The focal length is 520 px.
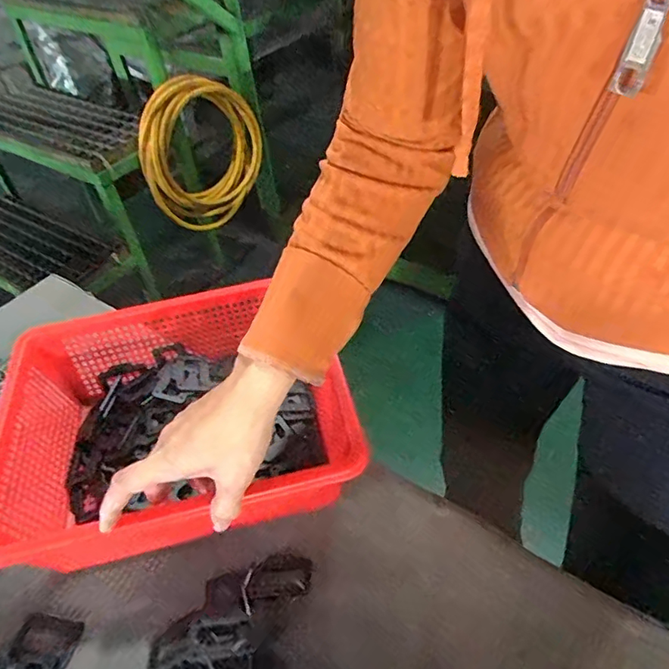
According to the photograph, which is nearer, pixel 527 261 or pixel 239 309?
pixel 527 261

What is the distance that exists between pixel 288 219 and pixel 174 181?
665 millimetres

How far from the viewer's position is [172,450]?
340mm

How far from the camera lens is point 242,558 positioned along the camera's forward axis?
0.44m

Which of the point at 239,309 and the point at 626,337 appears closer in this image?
the point at 626,337

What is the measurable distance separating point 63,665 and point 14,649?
46mm

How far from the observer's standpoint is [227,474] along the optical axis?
337 mm

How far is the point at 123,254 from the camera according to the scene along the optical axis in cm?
138.5

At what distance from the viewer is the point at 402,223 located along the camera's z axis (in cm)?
37.6

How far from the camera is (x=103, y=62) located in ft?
7.01

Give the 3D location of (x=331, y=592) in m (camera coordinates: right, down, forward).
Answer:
(-0.003, 0.207, 0.418)

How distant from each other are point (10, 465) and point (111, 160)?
103.0 cm

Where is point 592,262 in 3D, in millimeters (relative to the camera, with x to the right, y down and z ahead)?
(172, -48, 345)

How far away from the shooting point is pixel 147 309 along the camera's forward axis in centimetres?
52.7

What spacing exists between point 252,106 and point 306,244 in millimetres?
1291

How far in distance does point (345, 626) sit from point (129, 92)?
2.09 meters

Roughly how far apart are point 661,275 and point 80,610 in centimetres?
50.2

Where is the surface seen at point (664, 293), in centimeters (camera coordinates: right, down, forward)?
(20.8, -2.6, 32.8)

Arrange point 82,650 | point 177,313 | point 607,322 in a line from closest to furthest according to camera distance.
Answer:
1. point 607,322
2. point 82,650
3. point 177,313

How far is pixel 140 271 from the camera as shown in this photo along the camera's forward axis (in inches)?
56.93

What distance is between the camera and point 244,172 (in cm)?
153.5

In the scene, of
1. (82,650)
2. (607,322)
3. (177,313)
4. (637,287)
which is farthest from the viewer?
(177,313)

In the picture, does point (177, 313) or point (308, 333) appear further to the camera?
point (177, 313)
